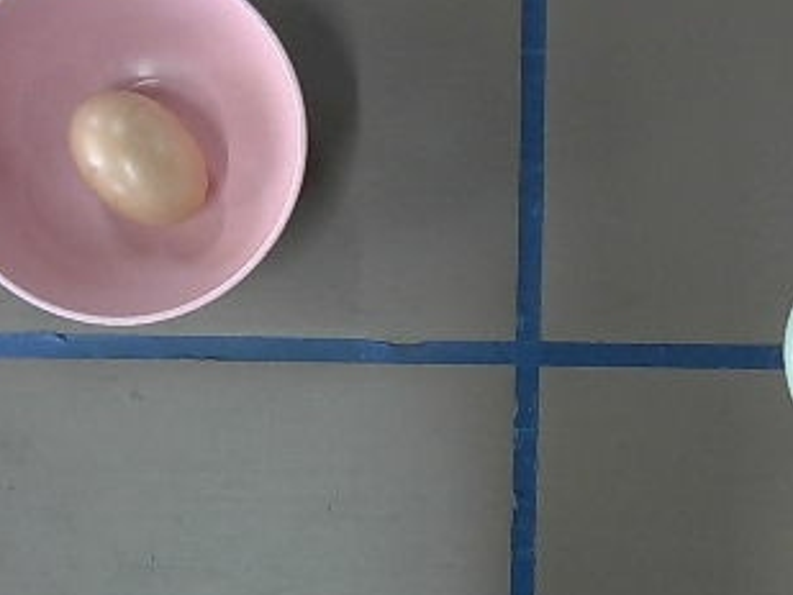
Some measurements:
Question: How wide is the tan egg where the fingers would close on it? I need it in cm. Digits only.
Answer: 5.8

